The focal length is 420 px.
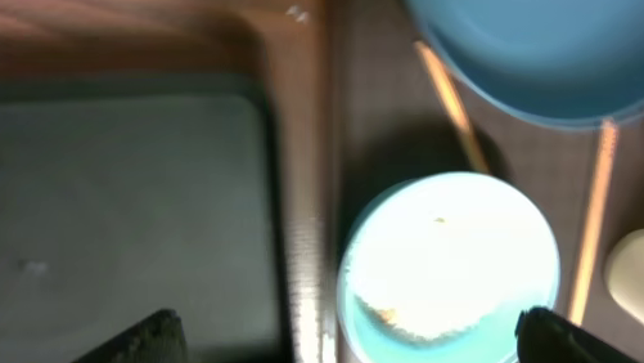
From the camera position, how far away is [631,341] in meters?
0.299

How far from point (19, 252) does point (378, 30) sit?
0.225 metres

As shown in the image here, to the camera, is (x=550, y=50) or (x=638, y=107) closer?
(x=638, y=107)

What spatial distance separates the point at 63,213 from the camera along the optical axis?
226 mm

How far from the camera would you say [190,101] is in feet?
0.740

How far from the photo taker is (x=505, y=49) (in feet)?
0.790

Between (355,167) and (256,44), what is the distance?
8.7 centimetres

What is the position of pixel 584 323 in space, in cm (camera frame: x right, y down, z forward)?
(19.1, 10.3, 28.9)

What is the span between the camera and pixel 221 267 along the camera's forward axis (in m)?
0.244

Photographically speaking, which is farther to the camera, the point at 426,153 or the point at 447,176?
the point at 426,153

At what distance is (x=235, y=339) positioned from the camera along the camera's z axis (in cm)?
25.3

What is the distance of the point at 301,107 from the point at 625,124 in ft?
0.712

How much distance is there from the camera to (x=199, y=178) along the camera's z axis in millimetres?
233

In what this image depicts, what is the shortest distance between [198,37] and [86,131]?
7.5 cm

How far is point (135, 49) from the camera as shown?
21.7cm

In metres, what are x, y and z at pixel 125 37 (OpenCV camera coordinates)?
(-0.099, -0.072, 0.216)

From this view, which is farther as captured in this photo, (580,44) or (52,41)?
(580,44)

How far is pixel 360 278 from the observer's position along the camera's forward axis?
0.251 meters

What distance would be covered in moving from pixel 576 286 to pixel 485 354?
9.7 centimetres

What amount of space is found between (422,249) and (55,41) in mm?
227

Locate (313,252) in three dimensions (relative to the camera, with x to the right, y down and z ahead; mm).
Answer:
(-5, 42, 249)
